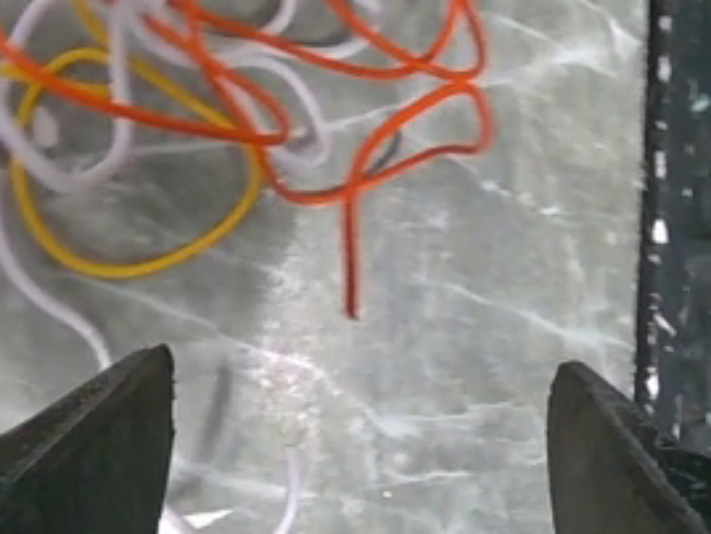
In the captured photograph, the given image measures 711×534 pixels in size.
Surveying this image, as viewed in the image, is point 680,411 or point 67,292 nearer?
point 67,292

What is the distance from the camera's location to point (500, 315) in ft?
0.781

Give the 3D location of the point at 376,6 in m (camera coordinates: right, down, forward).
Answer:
(0.005, -0.054, 0.216)

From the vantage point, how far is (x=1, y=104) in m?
0.195

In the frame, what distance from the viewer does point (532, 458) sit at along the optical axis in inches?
9.74

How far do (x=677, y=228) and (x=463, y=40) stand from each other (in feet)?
0.235

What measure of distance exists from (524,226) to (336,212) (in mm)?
45

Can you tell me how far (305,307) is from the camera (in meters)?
0.223

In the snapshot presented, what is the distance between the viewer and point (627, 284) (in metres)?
0.247

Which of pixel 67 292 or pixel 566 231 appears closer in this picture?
pixel 67 292

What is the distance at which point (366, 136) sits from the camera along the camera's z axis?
0.220 meters

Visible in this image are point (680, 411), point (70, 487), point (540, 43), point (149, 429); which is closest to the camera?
point (70, 487)

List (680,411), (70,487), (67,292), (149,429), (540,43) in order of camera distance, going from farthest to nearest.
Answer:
1. (680,411)
2. (540,43)
3. (67,292)
4. (149,429)
5. (70,487)

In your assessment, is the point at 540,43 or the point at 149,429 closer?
the point at 149,429

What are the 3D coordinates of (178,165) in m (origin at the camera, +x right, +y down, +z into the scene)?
(-0.035, -0.020, 0.210)

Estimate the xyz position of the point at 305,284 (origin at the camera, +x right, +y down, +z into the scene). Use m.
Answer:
(-0.010, 0.004, 0.222)

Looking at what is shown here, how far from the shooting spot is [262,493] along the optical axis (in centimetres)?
22.8

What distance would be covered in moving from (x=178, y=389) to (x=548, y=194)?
0.306ft

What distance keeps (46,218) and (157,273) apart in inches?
0.96

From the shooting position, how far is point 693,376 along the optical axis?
10.08 inches

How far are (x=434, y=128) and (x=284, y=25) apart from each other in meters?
0.040

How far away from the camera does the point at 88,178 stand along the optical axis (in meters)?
0.205

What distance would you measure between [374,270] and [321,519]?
5.8cm
